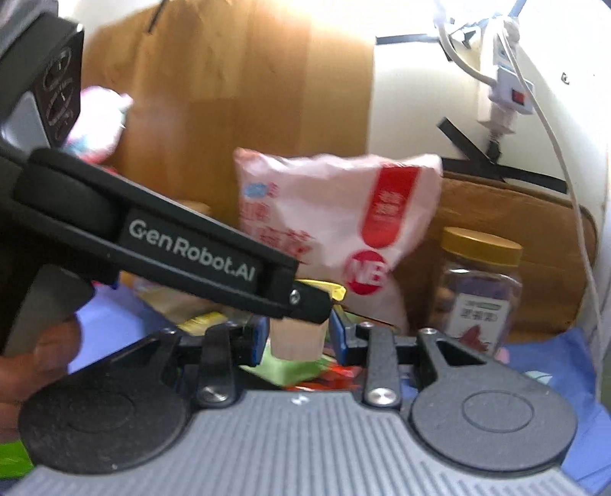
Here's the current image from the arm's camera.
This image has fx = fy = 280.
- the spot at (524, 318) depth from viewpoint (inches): 12
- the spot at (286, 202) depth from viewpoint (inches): 12
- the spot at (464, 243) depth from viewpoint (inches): 9
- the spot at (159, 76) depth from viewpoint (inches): 15
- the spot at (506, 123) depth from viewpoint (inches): 10
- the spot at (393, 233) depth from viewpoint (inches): 11
